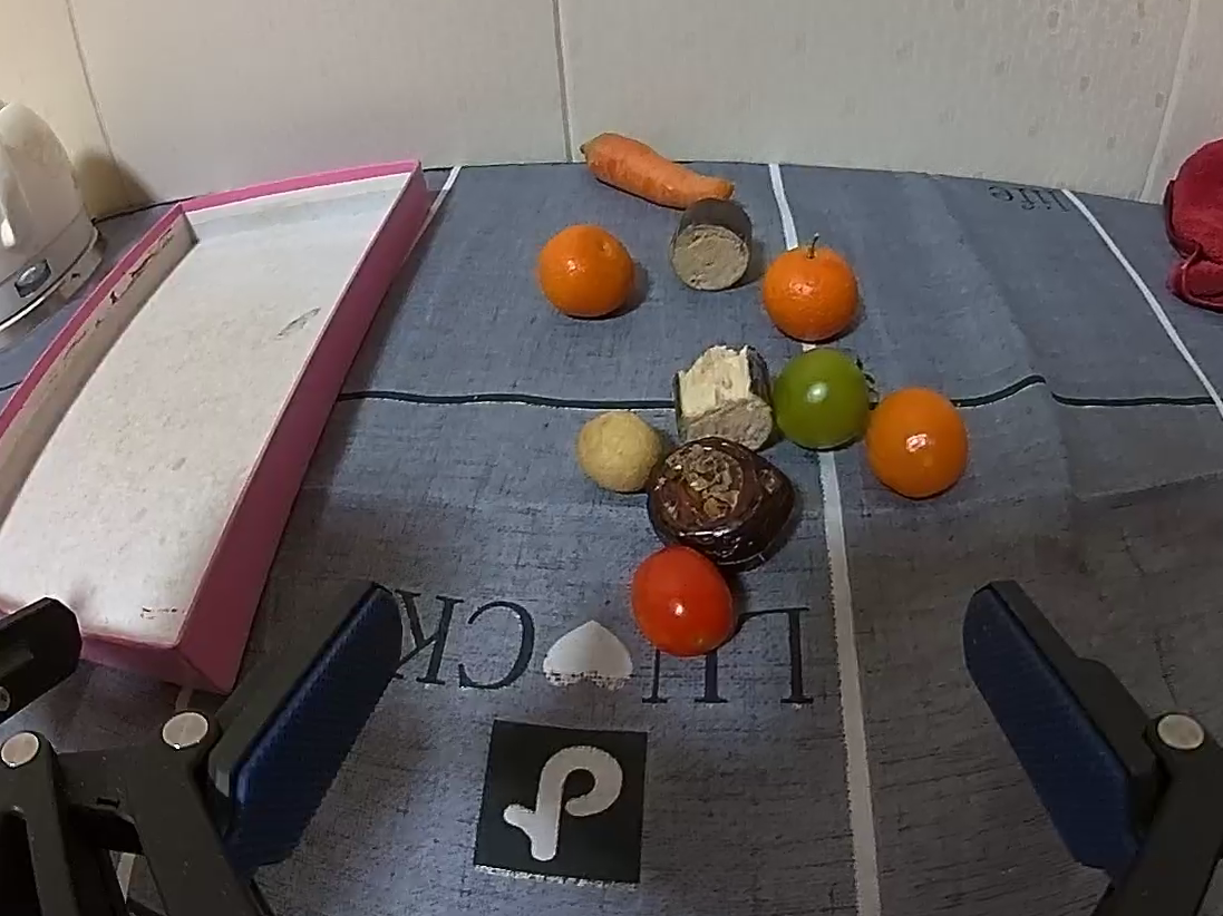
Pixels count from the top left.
Which horizontal direction in the frame leads the tray at 304,406 to the tomato at 681,601?
right
Which 3D move takes the tomato at 681,601 to the cloth at 1030,495, stated as camera left/right, up/down and forward/back distances? [centimetres] A rough figure will do.
12 centimeters to the right / 2 centimeters up / 4 centimeters forward
If the gripper fingers can only open to 2 centimeters, is the tomato at 681,601 narrow enough to fit between them? Write 1 for yes and 0 for no.
0
In the image, to move the tomato at 681,601 to the tray at 304,406, is the direction down or up?
up
